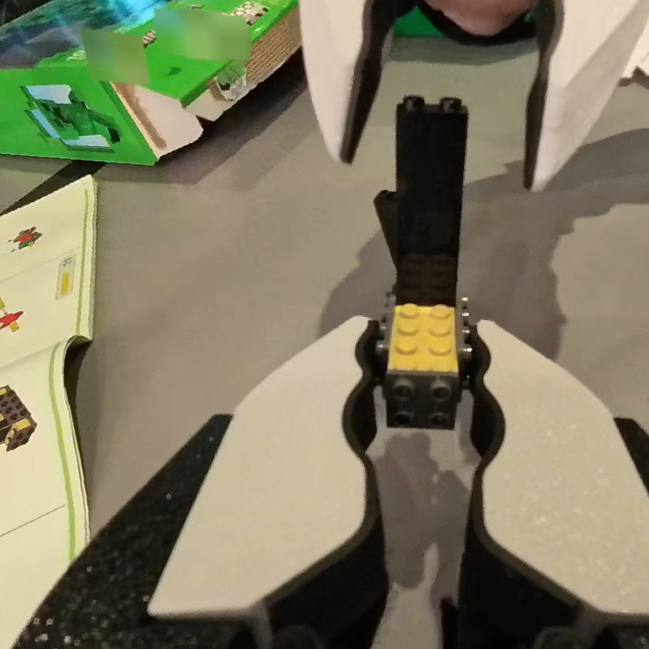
### If I'm looking through this camera, how far away is the spot at <637, 384>? Reply in plain English.
Close to 173 mm.

### How far does the camera sit from the spot at <109, 430>? Reply in plain English.
Depth: 258 mm.

### what depth is the spot at <272, 151> at
Reply in plain English.
Somewhere near 403 mm.

### Please tell me whether the spot at <636, 135> or the spot at <348, 28> is farther from the camera. Reply in plain English.
Farther: the spot at <636, 135>

### At what distance from the camera does the spot at <344, 91> appear? Reply in plain English.
124 mm.

